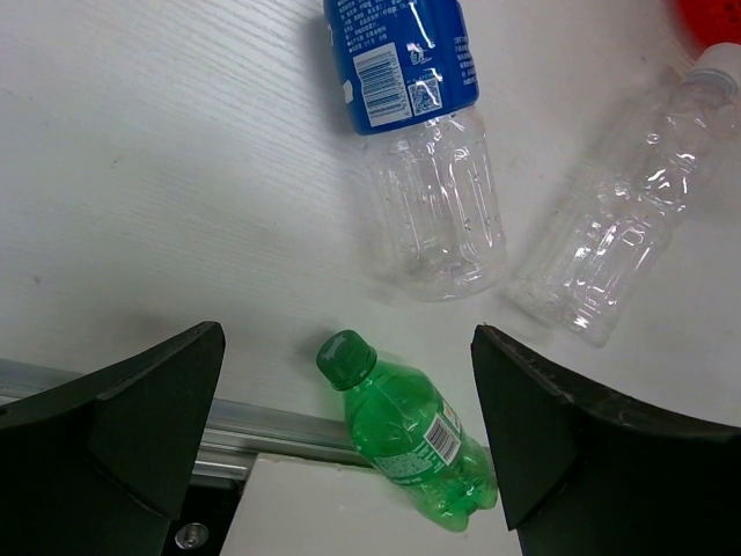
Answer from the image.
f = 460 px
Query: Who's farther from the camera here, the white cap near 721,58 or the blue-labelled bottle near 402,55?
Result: the white cap
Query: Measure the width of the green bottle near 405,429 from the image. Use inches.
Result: Just about 2.3 inches.
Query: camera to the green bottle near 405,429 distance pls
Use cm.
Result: About 25.6 centimeters from the camera.
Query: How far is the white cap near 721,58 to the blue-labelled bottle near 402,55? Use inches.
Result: roughly 9.1 inches
